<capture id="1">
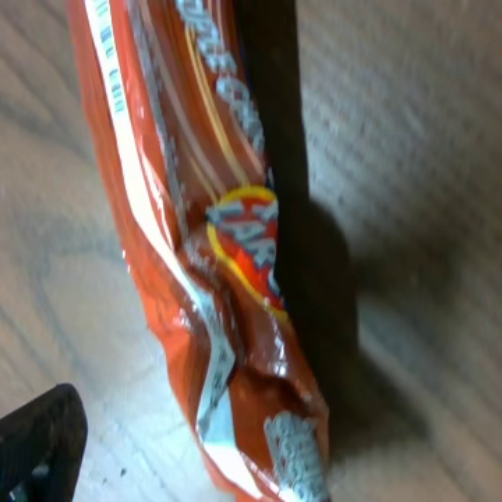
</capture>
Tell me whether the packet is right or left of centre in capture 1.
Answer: left
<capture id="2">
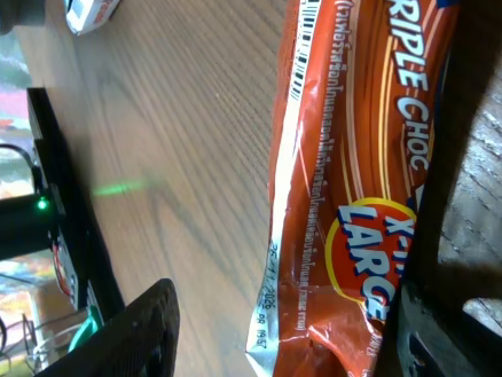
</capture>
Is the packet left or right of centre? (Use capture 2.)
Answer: right
